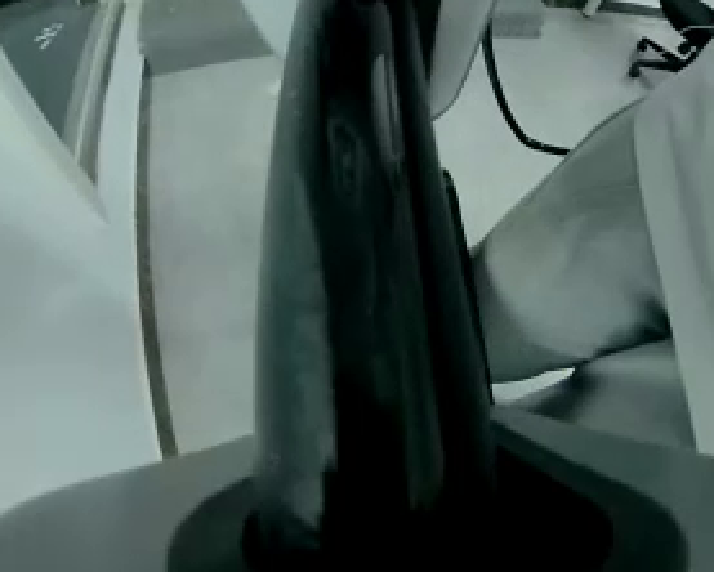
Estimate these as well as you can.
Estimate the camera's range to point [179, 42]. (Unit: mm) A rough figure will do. 1229
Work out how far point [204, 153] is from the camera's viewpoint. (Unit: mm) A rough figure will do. 1173
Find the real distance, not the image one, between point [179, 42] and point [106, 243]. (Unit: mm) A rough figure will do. 921
